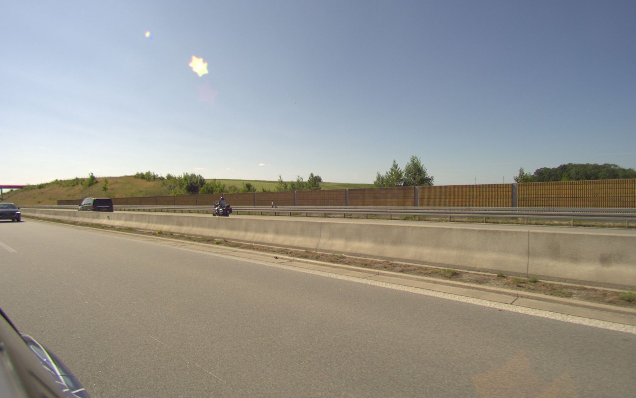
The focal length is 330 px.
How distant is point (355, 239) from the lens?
27.7 ft

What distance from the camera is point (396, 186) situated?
29.3 m

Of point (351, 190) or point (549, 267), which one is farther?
point (351, 190)

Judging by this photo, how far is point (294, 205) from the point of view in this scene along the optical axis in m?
31.3

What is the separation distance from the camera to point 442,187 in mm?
22033

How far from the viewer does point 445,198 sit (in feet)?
71.8

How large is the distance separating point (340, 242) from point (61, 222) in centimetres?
2738

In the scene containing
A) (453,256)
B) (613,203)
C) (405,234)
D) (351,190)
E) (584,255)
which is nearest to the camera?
(584,255)

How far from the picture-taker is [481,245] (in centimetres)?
648

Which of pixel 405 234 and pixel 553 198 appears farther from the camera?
pixel 553 198

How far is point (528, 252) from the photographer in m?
5.98

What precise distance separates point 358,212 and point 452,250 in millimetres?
17472

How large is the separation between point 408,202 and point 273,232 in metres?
15.4

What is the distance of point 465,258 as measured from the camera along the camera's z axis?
258 inches

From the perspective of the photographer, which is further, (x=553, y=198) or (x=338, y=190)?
(x=338, y=190)

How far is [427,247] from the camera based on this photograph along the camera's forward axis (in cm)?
719

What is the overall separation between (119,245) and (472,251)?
11460mm

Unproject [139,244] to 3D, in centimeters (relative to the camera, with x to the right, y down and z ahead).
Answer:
(-624, 163, 1186)

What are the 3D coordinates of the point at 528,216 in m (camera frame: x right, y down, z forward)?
(11.28, 0.94, 17.30)

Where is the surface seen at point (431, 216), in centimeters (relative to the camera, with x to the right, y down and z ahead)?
(810, 124, 2259)

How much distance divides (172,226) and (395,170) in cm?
2062

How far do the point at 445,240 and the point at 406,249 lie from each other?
2.97 ft

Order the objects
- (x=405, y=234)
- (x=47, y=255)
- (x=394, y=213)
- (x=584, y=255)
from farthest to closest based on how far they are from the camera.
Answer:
(x=394, y=213)
(x=47, y=255)
(x=405, y=234)
(x=584, y=255)
